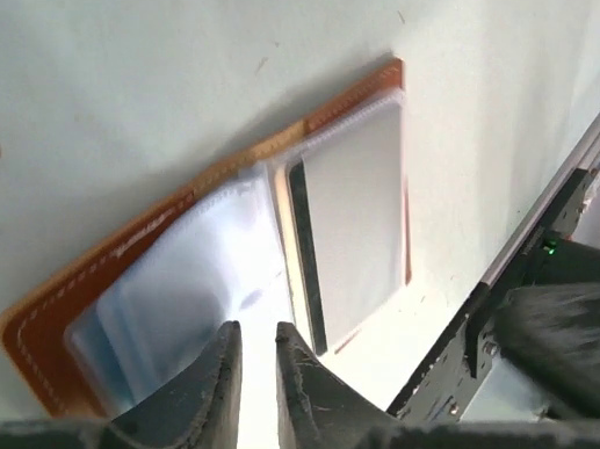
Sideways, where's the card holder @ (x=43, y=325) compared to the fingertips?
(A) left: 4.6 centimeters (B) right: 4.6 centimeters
A
